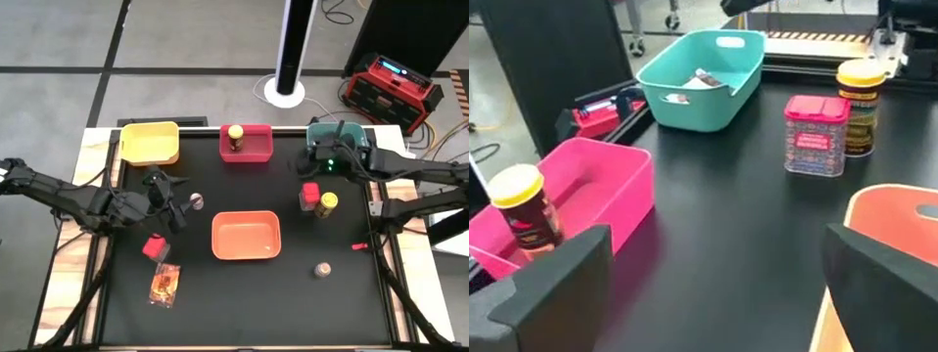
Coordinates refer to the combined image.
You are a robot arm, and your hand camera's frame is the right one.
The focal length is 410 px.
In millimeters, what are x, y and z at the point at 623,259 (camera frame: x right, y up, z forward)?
(-84, -87, 428)

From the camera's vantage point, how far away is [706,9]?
379.2cm

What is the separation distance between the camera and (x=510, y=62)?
5.143 feet

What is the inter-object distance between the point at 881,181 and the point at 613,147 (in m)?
0.307

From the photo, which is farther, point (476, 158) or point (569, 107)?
point (476, 158)

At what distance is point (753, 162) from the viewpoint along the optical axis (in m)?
0.532

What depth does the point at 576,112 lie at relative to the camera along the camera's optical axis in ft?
5.410

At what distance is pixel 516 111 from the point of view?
268.9 cm

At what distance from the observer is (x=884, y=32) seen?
742 mm

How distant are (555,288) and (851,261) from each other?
0.062 meters

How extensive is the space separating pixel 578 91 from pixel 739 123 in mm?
1415

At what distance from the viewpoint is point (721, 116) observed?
0.577 meters

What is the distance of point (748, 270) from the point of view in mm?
399

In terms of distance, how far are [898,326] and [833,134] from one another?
0.403 metres

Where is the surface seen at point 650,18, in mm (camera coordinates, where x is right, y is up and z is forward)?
(-491, 1451, 3748)

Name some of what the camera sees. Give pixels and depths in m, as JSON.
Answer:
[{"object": "red tub", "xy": [817, 133], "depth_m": 0.464}]

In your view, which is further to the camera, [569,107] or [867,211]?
[569,107]

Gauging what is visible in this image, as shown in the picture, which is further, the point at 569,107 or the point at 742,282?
the point at 569,107
